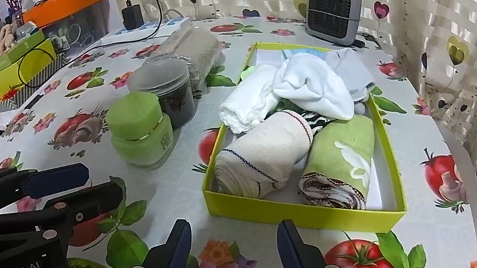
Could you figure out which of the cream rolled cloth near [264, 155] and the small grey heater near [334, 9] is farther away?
The farther one is the small grey heater.
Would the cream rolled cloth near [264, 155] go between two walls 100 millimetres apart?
yep
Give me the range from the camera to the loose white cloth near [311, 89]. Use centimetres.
Somewhere near 17.6 centimetres.
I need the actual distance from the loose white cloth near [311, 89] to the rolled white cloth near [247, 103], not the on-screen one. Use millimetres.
About 55 millimetres apart.
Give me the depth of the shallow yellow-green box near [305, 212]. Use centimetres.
Roughly 15.4 centimetres.
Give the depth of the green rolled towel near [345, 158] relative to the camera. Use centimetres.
Looks like 16.4 centimetres.
